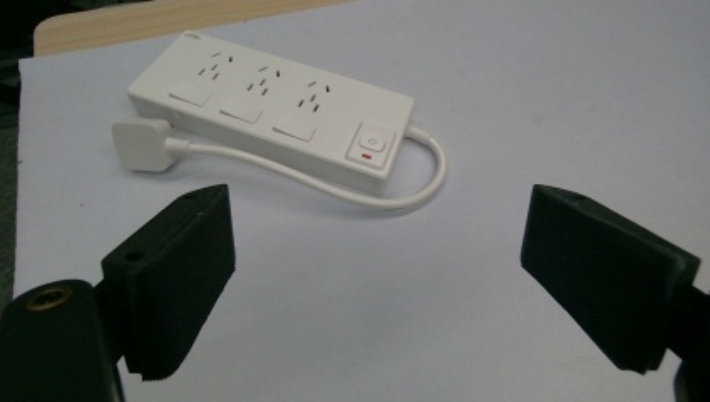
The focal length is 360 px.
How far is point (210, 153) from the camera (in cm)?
25.3
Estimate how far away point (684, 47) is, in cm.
39.8
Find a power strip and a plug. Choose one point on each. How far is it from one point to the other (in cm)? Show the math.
Power strip: at (273, 104), depth ≈ 28.2 cm
Plug: at (141, 144), depth ≈ 25.3 cm
Difference in the image plane ≈ 9.4 cm
Depth difference = 28.2 - 25.3 = 2.9 cm
Straight-line distance = sqrt(difference in the image plane^2 + depth difference^2) = sqrt(9.4^2 + 2.9^2) = 9.8 cm
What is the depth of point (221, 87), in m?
0.29
